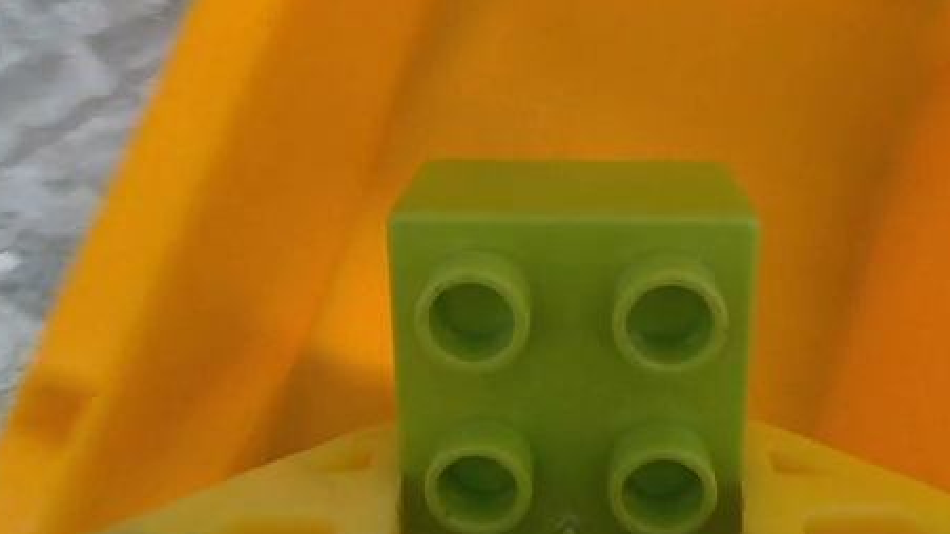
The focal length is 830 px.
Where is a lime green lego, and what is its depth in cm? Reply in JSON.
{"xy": [572, 297], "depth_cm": 6.7}
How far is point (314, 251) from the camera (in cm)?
13.7
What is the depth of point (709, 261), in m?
0.07
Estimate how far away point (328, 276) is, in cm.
15.3
